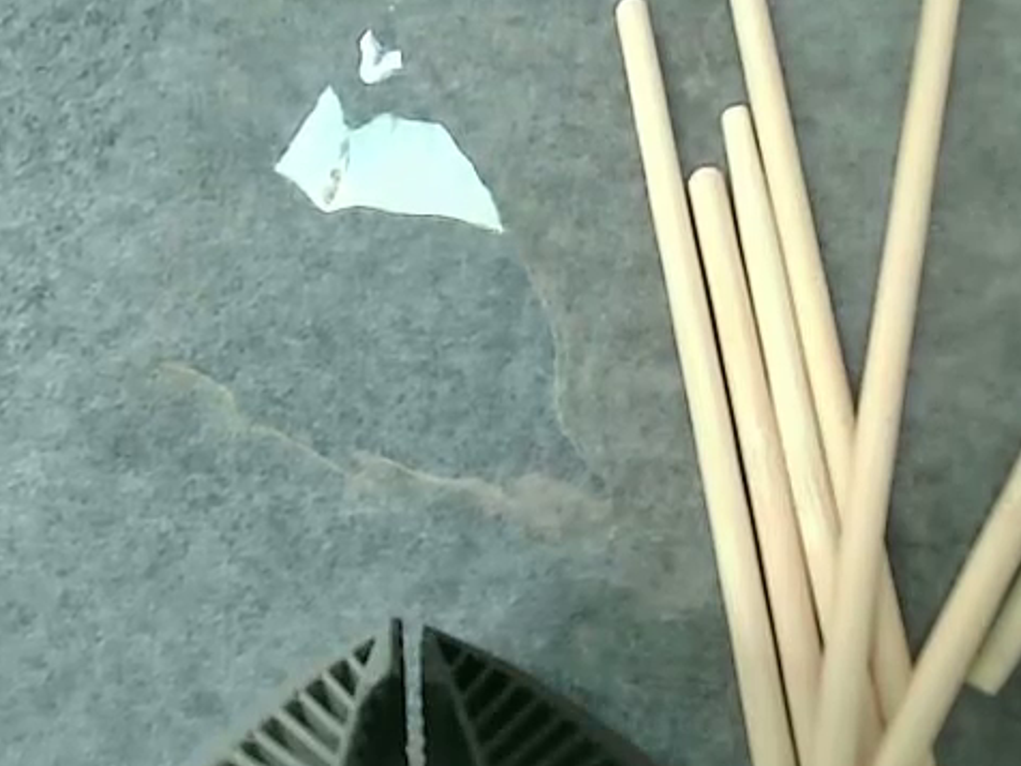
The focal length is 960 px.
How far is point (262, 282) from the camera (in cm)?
17.7
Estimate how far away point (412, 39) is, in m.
0.182
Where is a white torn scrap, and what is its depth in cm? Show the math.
Location: (395, 166)
Edges: (383, 211), (414, 121)
Apparent size = √((414 − 383)² + (211 − 121)²) = 95 px
Real size ≈ 1.8 cm
Depth = focal length × real size / apparent size = 960 × 1.8 / 95 = 18.2 cm
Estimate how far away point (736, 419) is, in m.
0.150
